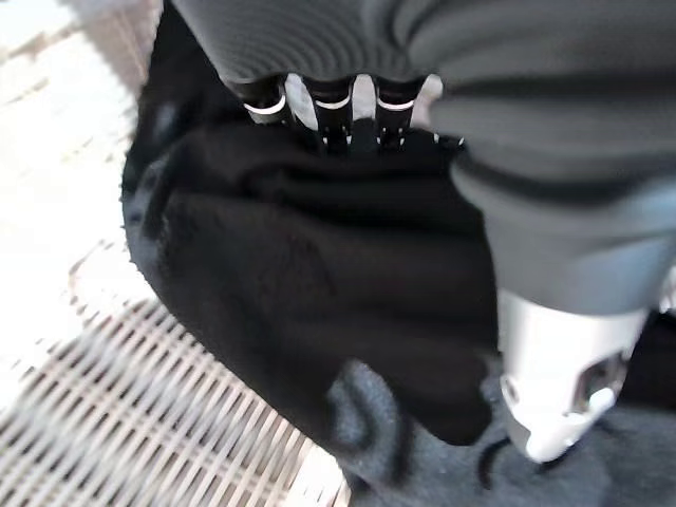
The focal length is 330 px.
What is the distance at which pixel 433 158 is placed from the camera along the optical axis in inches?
4.83

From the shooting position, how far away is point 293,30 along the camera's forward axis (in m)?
0.063

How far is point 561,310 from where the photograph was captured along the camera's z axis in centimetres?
6.2

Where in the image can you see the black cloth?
[316, 276]

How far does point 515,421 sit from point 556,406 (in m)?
0.012

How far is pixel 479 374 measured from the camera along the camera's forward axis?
0.105 metres

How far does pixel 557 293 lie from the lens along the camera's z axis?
6.1 centimetres

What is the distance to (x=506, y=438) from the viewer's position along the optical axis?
0.339ft

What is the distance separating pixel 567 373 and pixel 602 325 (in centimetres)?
1.3

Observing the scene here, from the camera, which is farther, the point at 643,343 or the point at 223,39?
the point at 643,343

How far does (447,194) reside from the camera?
0.118 meters

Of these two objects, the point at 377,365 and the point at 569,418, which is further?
the point at 377,365

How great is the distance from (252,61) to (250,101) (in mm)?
25

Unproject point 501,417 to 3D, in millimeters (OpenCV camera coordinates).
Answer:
(47, 44, 101)

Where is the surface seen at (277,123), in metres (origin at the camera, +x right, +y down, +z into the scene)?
(-0.023, -0.049, 0.110)

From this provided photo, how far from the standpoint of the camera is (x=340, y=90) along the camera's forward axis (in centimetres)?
10.3

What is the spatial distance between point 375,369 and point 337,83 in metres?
0.089

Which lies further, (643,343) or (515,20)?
(643,343)
